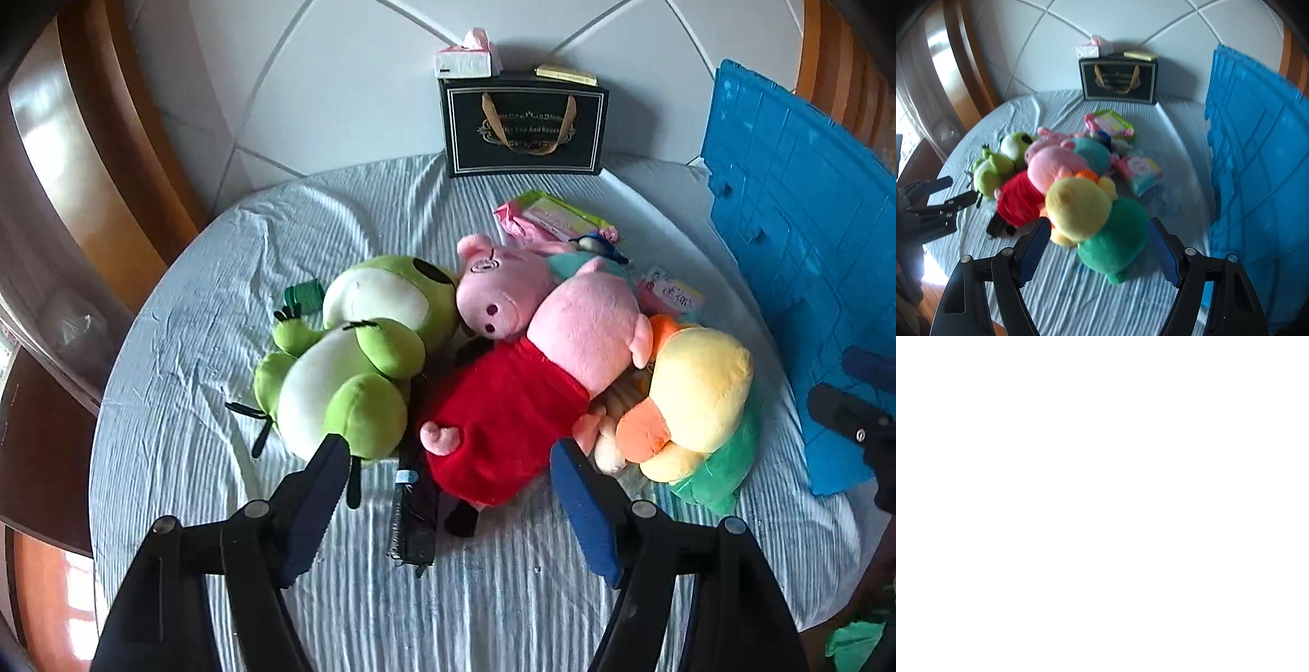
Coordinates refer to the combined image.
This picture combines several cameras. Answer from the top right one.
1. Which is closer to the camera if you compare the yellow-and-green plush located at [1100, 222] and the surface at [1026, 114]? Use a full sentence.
For the yellow-and-green plush located at [1100, 222] versus the surface at [1026, 114], closer to the camera is the yellow-and-green plush located at [1100, 222].
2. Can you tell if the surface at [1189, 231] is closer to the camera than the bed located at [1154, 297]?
no
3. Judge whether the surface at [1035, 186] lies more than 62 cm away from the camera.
no
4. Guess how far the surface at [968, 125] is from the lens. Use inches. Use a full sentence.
The surface at [968, 125] lies at roughly 33 in from the camera.
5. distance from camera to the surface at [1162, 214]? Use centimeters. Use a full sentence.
The range from the camera to the surface at [1162, 214] is 31 cm.
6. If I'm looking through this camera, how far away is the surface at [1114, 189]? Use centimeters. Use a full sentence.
Along the camera's viewing axis, the surface at [1114, 189] is 24 cm out.
